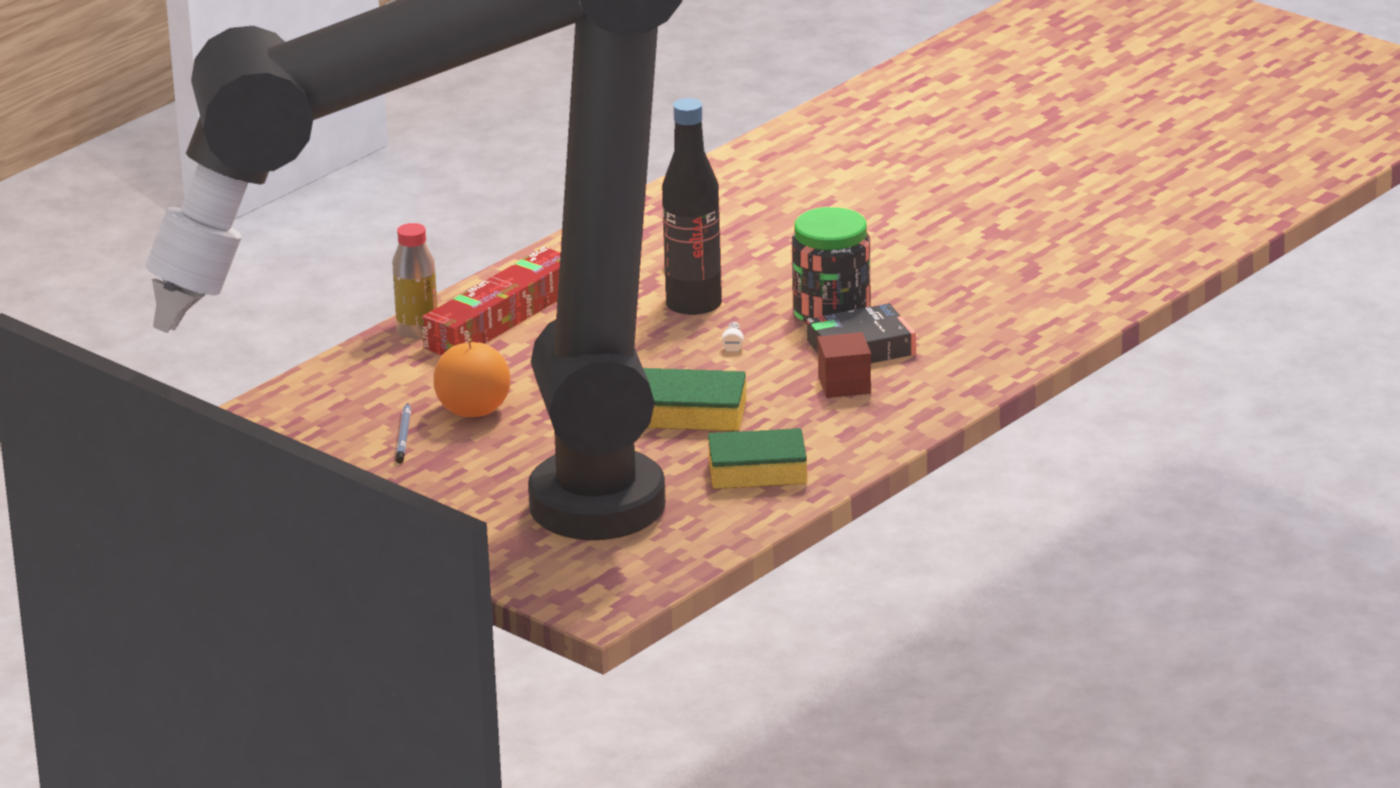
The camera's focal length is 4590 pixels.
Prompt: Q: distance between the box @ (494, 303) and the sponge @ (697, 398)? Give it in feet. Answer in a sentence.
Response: The distance of the box @ (494, 303) from the sponge @ (697, 398) is about 1 foot.

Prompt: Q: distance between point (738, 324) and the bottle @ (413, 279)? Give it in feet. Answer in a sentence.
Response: The distance of point (738, 324) from the bottle @ (413, 279) is about 1 foot.

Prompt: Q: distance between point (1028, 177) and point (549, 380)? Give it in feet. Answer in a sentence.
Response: The distance of point (1028, 177) from point (549, 380) is about 3 feet.

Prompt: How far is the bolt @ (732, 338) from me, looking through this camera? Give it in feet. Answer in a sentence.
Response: The bolt @ (732, 338) is at a depth of 16 feet.

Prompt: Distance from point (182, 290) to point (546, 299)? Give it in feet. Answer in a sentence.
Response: The distance of point (546, 299) from point (182, 290) is about 2 feet.

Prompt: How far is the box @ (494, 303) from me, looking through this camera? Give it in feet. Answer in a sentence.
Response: The box @ (494, 303) is at a depth of 16 feet.

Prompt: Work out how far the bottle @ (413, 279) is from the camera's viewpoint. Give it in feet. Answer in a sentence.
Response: From where the picture was taken, the bottle @ (413, 279) is about 16 feet away.

